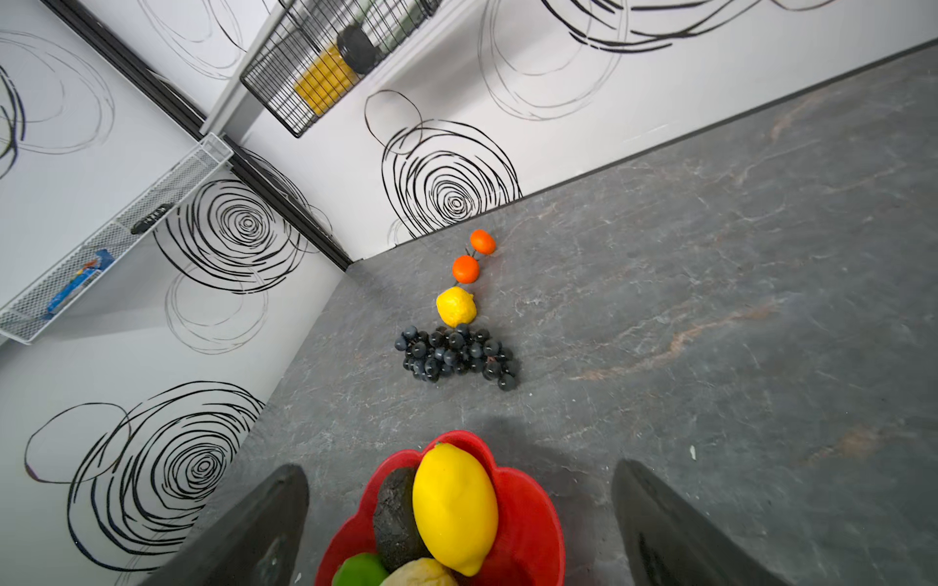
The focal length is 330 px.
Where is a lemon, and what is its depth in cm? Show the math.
Location: (454, 493)
Opposite edges: (413, 488), (497, 529)
Size in pixels = √((497 - 413)² + (529 - 488)²) = 93 px
Actual size ≈ 7.3 cm
Depth = focal length × actual size / size in pixels = 330 × 7.3 / 93 = 25.9 cm
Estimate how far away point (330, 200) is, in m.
0.850
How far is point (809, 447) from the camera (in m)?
0.209
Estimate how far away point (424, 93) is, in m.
0.565
